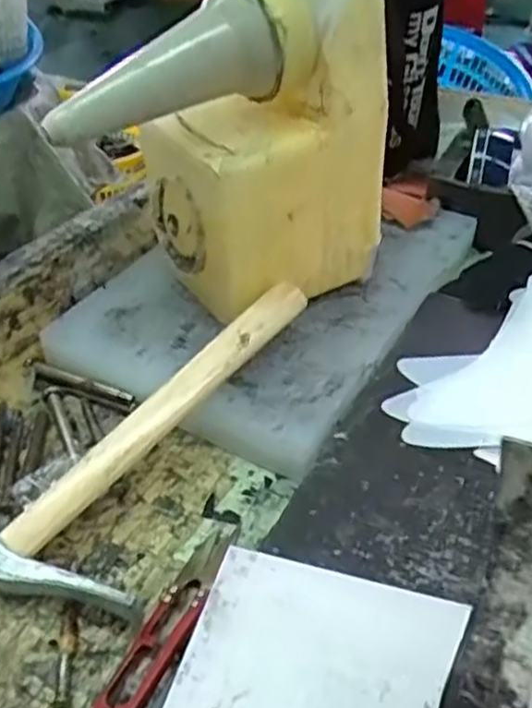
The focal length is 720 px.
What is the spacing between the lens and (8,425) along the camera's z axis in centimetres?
44.0

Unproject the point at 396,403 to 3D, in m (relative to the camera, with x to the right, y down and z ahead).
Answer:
(0.076, 0.029, 0.423)

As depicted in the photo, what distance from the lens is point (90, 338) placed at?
18.49 inches

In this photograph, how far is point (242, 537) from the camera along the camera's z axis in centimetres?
38.5

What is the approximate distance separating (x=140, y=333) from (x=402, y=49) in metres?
0.328

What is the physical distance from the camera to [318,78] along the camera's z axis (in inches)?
16.64

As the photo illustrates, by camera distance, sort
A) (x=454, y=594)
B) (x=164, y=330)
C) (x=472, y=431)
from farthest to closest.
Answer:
(x=164, y=330), (x=472, y=431), (x=454, y=594)

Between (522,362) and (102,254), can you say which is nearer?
(522,362)

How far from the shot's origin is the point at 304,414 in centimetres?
41.7

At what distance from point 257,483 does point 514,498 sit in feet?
0.849

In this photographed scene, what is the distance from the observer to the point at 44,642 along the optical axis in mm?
335

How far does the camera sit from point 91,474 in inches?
14.94

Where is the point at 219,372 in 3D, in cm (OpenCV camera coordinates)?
(-2.7, 1.1, 41.8)

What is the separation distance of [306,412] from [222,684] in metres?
0.182

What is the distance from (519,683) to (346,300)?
36.3 cm

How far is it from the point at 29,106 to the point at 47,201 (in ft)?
0.749

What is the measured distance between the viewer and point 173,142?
0.433 metres

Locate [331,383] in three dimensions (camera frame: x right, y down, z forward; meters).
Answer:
(0.039, 0.018, 0.433)

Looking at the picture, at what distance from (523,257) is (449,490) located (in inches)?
8.68

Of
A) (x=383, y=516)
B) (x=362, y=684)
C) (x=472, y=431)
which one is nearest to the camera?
(x=362, y=684)

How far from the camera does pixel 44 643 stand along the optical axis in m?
0.334

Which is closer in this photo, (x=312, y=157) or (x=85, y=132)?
(x=85, y=132)

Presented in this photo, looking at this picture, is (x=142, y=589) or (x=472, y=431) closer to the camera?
(x=142, y=589)
